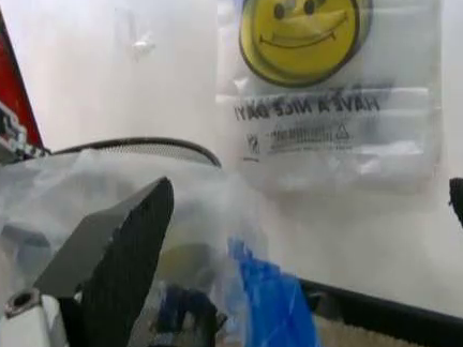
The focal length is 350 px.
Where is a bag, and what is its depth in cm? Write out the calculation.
Pixel: (328, 91)
Opposite edges: (218, 57), (438, 57)
Span in the image = 438 - 218 = 220 px
Real span ~ 29.7 cm
Distance from the camera = focal length * real span / span in the image = 350 * 29.7 / 220 = 47.2 cm
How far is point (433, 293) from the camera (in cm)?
52.3
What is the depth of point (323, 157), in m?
0.49
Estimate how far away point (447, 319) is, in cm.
51.8
